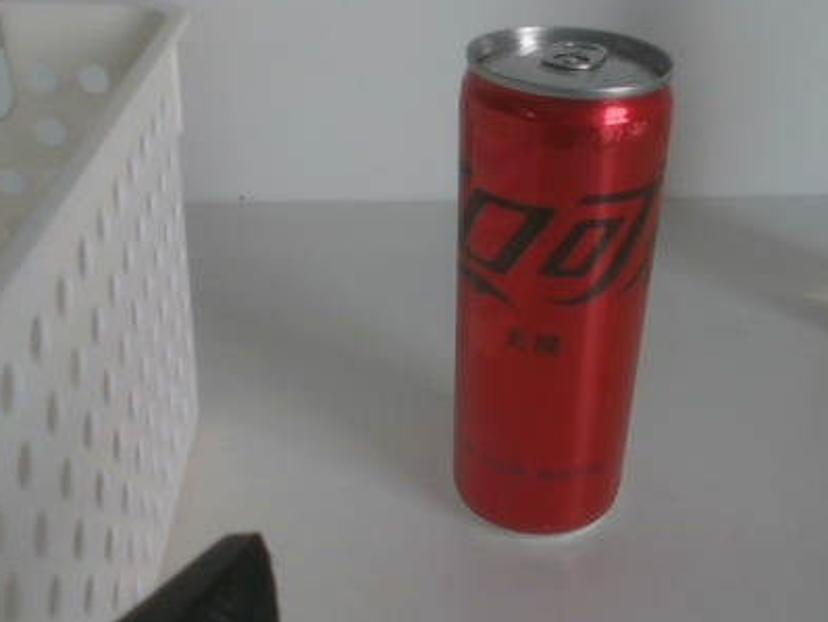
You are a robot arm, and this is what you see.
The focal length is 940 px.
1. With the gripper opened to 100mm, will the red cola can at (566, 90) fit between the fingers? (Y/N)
Y
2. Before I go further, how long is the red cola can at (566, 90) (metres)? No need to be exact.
0.15m
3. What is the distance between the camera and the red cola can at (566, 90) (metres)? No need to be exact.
0.22m
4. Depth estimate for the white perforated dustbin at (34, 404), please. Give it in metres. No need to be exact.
0.17m
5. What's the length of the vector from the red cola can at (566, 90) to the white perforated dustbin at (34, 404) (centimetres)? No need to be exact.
13cm
